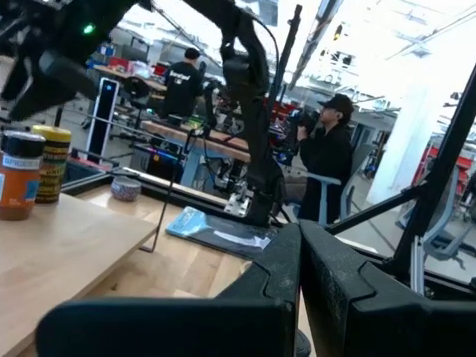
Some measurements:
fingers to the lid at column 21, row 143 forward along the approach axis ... 274 mm
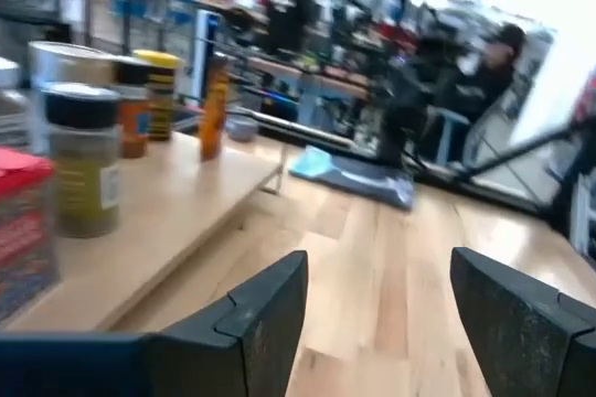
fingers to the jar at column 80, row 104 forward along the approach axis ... 148 mm
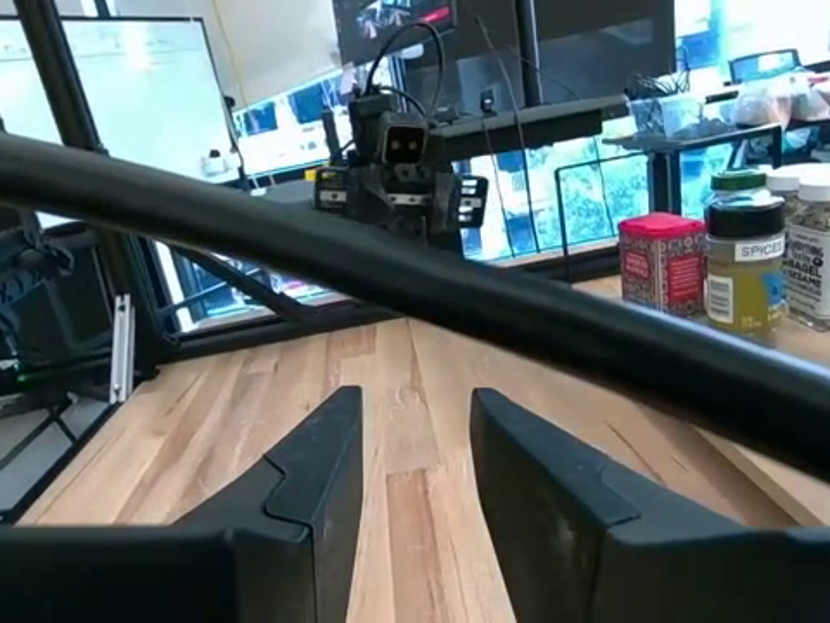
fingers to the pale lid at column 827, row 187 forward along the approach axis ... 294 mm
